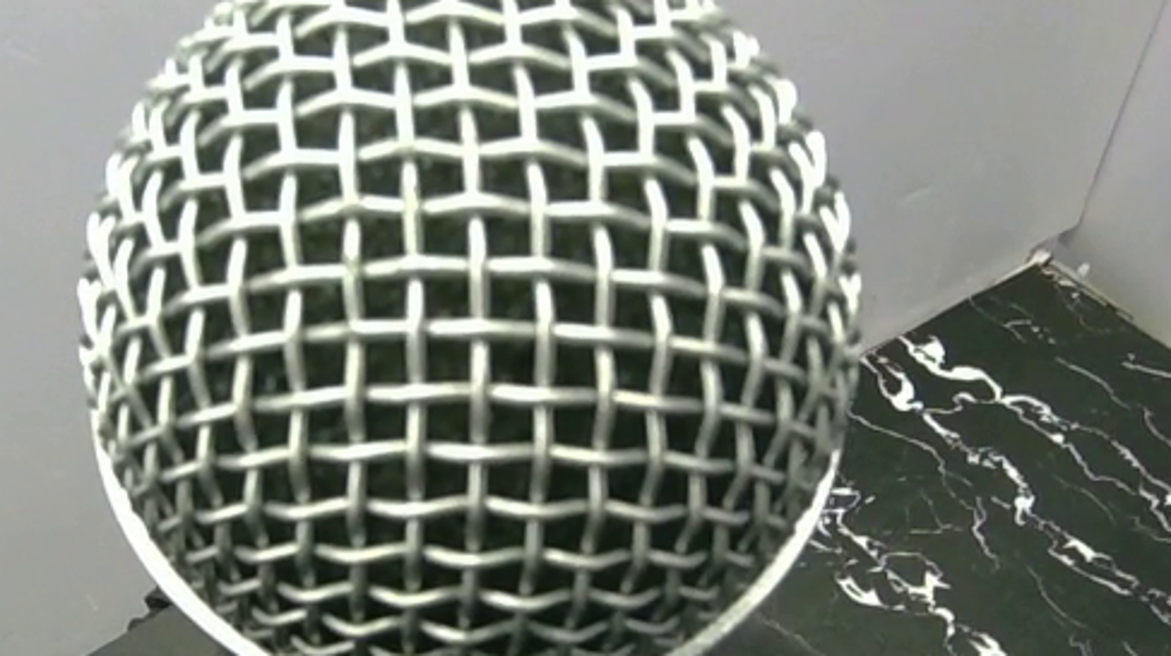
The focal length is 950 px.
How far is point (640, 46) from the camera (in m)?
0.062
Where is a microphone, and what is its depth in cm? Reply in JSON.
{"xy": [472, 284], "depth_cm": 5.9}
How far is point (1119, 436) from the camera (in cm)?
57.2
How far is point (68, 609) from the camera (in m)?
0.462
